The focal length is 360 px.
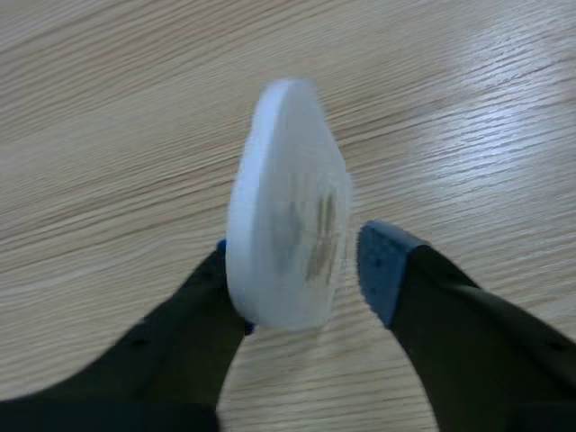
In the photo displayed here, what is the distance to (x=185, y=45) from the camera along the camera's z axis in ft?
0.72

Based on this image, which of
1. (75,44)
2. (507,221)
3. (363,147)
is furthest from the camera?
(75,44)

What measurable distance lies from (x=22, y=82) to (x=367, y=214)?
271 mm

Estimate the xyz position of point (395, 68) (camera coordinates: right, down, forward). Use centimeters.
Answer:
(5.3, -7.8, 17.7)

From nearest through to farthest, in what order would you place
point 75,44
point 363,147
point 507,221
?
point 507,221 < point 363,147 < point 75,44

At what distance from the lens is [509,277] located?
144mm

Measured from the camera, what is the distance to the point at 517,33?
0.537ft

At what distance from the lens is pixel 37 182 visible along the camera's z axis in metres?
0.23

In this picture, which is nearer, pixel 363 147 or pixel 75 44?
pixel 363 147

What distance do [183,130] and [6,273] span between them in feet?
0.48

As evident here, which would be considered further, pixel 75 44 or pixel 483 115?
pixel 75 44

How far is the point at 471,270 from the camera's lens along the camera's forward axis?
14.8cm

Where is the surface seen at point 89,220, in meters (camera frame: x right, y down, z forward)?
(-0.122, -0.001, 0.213)

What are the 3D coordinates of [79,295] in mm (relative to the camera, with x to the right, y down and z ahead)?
(-123, 42, 203)

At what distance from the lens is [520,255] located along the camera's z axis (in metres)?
0.14

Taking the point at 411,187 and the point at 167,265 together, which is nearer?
the point at 411,187

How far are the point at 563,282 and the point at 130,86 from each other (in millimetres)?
255

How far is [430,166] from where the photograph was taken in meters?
0.16

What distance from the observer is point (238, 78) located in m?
0.20

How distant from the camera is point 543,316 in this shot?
0.14 metres

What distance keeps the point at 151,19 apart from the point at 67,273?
6.81 inches

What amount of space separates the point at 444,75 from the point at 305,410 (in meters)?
0.17

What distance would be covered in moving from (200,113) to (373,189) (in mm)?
111
